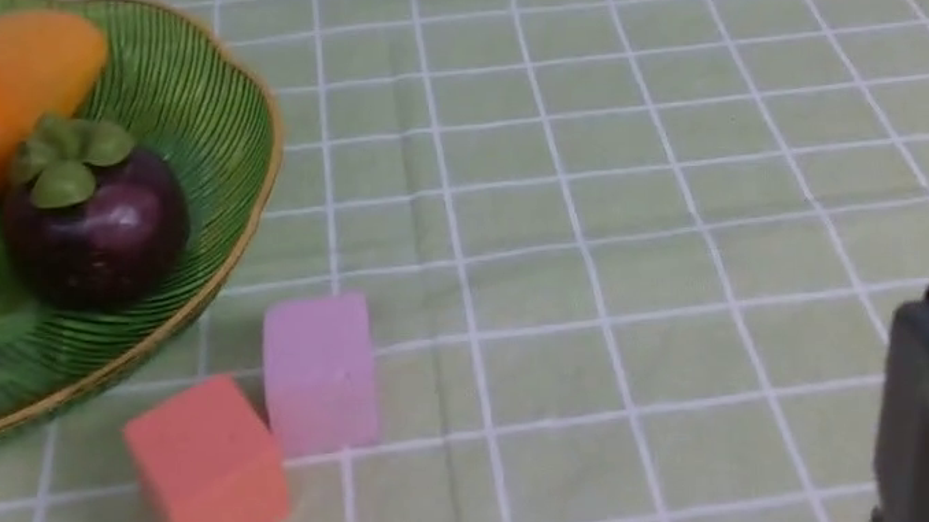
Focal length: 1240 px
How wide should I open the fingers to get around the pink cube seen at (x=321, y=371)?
That'd be about 0.035 m.
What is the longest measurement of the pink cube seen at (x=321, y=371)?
Maybe 0.050 m.
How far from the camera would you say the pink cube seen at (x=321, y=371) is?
Maybe 0.397 m.
